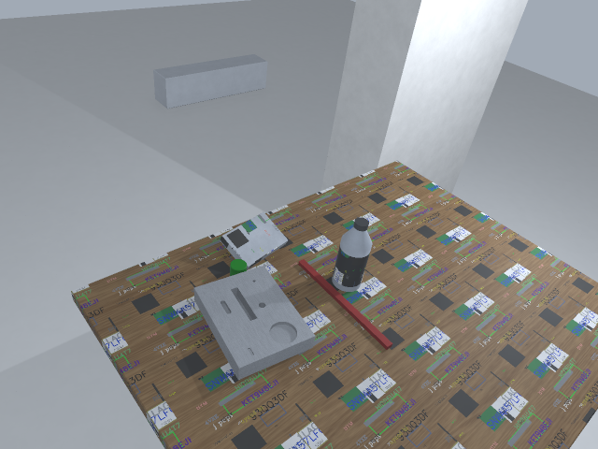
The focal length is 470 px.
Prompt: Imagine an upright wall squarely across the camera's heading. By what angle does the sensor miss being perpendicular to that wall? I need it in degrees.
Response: 52

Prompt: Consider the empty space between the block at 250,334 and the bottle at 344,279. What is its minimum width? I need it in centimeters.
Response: 13

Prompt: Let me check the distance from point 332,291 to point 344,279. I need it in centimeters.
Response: 4

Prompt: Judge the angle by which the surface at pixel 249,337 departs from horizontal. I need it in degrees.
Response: 0

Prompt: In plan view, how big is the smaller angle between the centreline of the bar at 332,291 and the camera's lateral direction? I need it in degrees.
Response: 52

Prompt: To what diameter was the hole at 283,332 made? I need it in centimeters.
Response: 5

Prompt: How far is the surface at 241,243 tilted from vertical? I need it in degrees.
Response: 67

